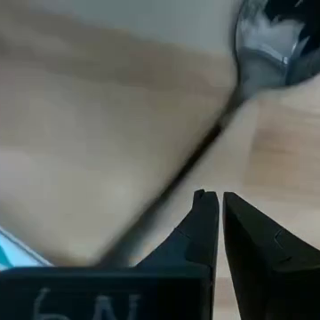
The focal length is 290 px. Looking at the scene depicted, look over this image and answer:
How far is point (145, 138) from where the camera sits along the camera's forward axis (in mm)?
125

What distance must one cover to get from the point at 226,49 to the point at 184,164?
5.2cm

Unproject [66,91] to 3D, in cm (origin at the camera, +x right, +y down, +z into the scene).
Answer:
(-3.7, -2.8, 12.2)

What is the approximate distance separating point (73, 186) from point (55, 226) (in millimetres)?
21

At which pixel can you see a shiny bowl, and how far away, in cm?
[306, 26], 9.7 cm

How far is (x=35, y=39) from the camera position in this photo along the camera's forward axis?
11.8 centimetres

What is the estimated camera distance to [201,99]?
0.12 m

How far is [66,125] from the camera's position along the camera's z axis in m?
0.13

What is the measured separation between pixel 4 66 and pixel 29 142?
0.102 ft

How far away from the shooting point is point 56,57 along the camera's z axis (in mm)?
119

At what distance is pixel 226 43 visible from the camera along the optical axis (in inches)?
4.52

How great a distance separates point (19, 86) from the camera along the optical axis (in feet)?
0.40

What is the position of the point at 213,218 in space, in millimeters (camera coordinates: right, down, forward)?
(15, 17, 82)

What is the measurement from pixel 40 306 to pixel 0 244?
0.10m

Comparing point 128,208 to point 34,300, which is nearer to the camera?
point 34,300

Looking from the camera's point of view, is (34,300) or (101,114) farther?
(101,114)

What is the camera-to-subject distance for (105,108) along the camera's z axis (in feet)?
0.40
